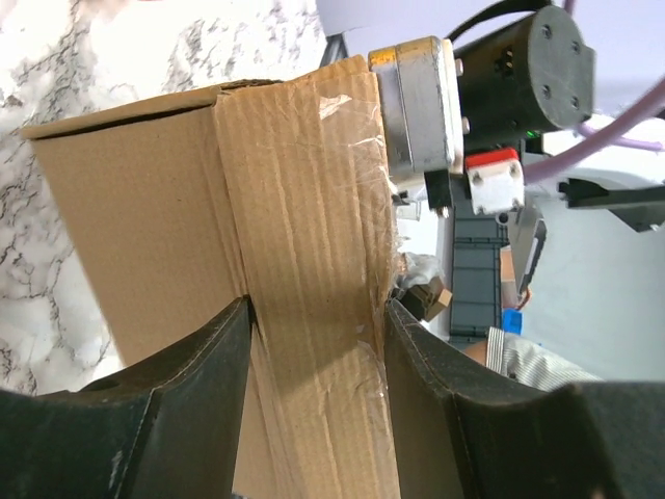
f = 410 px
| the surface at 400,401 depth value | 4.1in. |
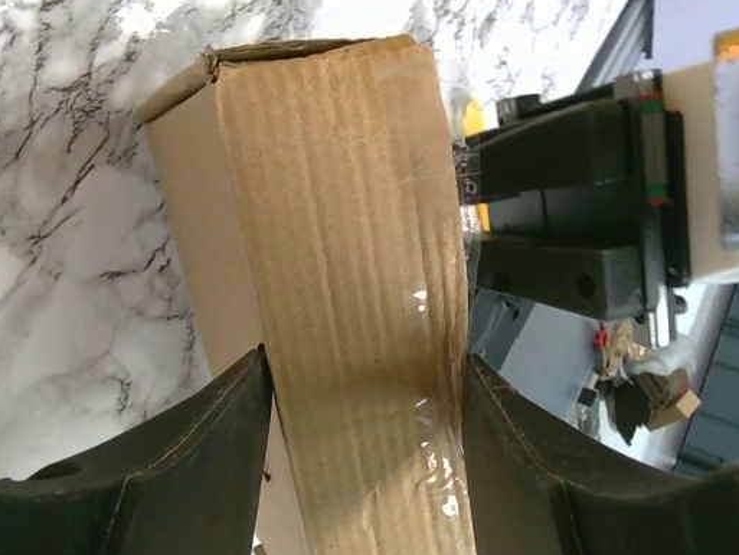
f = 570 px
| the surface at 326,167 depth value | 4.9in. |
